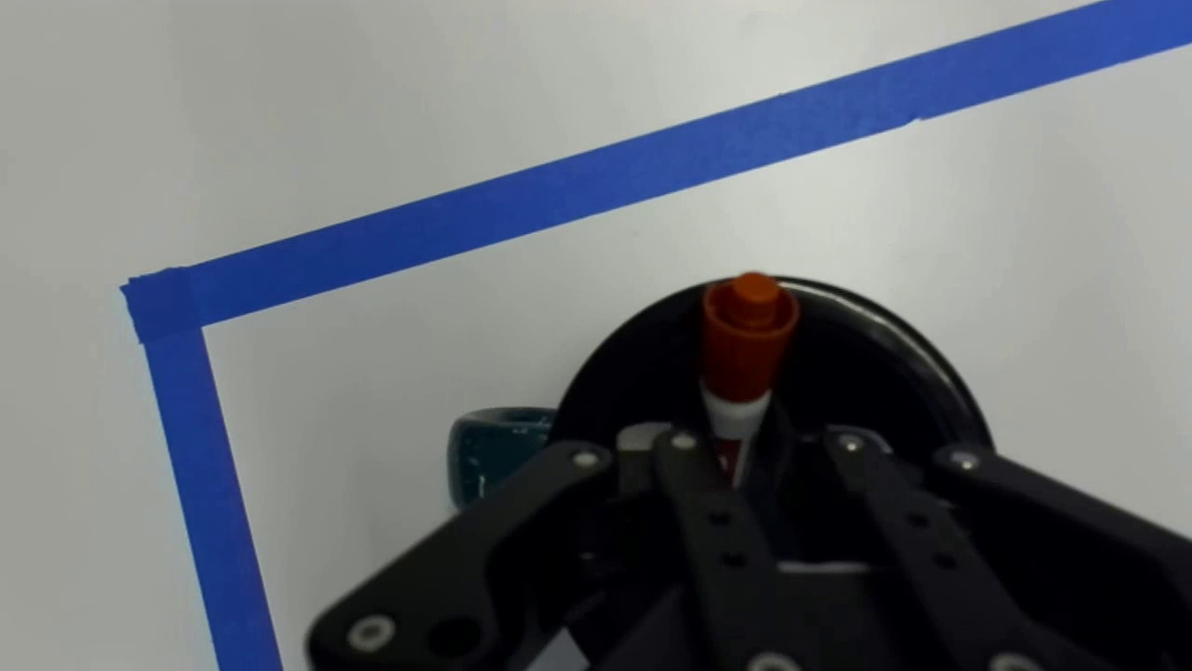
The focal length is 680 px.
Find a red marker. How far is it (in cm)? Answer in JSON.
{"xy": [751, 308], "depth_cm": 13.5}
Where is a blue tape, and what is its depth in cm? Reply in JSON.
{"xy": [237, 621], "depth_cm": 24.8}
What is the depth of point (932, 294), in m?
0.24
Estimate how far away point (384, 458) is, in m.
0.25
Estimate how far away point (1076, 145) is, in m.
0.24
